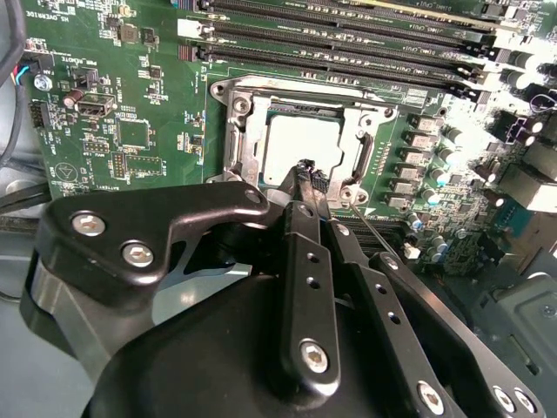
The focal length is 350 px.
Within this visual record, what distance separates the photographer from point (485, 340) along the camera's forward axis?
0.219m

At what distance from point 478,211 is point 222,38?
19.9 centimetres

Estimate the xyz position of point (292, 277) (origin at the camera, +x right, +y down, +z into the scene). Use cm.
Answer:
(0.4, 1.7, 8.2)

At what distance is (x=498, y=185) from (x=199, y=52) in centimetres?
20.2

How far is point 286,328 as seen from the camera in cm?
6.7

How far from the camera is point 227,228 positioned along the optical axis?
0.107 m

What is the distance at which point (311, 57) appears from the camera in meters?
0.172

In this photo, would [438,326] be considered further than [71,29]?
No

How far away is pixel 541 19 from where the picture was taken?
0.568 ft

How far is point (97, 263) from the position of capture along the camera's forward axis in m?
0.066

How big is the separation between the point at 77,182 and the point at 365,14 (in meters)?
0.184

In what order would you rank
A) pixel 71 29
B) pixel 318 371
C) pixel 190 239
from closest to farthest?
pixel 318 371 < pixel 190 239 < pixel 71 29

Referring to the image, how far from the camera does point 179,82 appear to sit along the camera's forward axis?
0.177 metres

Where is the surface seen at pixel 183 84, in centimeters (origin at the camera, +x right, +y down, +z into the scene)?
(-4.9, -6.4, 17.7)

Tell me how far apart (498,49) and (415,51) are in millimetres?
37

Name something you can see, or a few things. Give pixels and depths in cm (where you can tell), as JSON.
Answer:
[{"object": "cpu cover", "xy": [248, 144], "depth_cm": 19.0}, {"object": "thin locking lever", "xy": [370, 225]}]

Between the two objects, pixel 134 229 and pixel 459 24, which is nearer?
pixel 134 229

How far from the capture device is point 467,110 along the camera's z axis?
196mm
